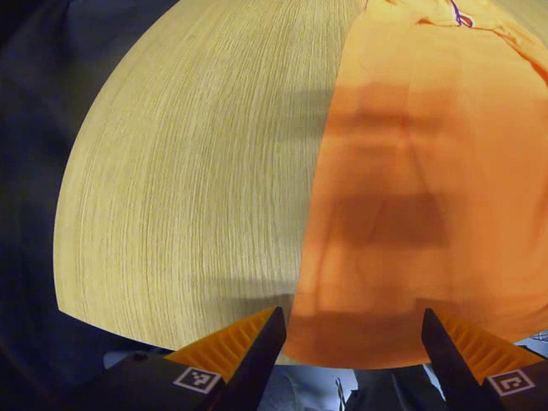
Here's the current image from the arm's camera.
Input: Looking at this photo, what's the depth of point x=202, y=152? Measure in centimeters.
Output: 22.4
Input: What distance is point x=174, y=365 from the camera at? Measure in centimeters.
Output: 8.4
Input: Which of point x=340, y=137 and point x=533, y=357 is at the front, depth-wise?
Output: point x=533, y=357
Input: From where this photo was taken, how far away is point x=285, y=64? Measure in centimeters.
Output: 23.7
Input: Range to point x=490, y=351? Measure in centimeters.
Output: 7.0
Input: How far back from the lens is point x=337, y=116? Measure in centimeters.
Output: 20.0
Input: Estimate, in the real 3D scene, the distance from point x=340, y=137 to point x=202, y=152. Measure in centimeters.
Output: 11.7
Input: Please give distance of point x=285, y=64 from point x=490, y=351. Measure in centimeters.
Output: 30.0
